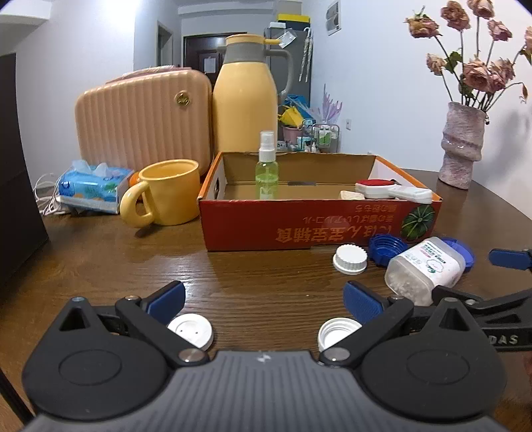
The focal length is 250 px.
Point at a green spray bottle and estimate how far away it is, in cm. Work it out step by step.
Location: (266, 170)
Endpoints: (256, 165), (278, 165)
Apparent size = 278 - 256 = 22 px
Physical size ~ 3.0 cm
Depth = focal length * physical size / apparent size = 250 * 3.0 / 22 = 34.1 cm
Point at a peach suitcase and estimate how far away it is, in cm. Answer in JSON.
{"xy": [139, 122], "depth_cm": 41.6}
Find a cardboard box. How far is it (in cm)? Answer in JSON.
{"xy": [307, 215], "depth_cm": 27.9}
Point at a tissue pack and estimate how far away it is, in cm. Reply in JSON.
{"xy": [85, 189], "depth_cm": 34.8}
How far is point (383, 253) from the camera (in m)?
0.282
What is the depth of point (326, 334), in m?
0.184
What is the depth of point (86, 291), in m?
0.224
